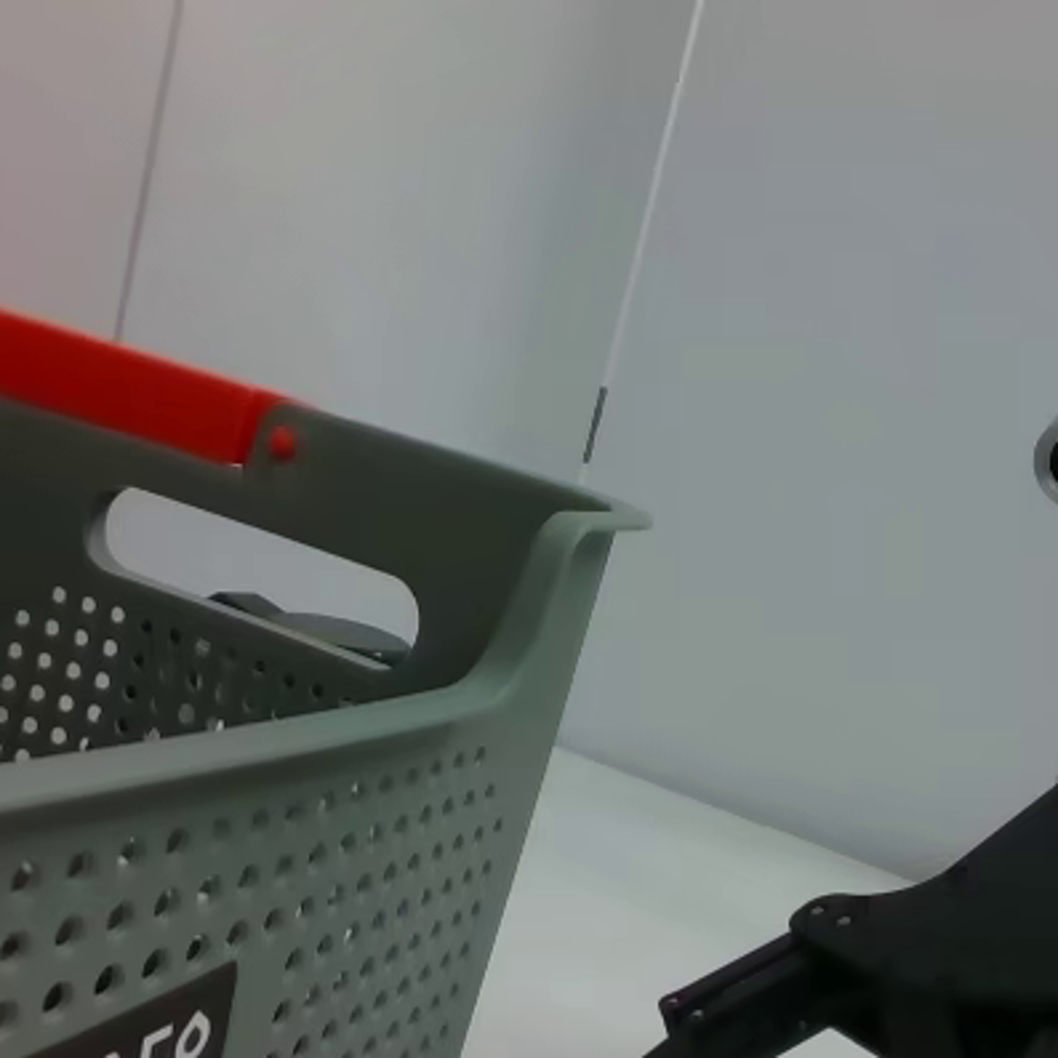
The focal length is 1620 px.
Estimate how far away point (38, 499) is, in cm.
47.8
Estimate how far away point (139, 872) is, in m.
0.240
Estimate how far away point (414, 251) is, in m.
0.727
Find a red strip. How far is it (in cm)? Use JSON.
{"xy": [14, 350], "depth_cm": 47.5}
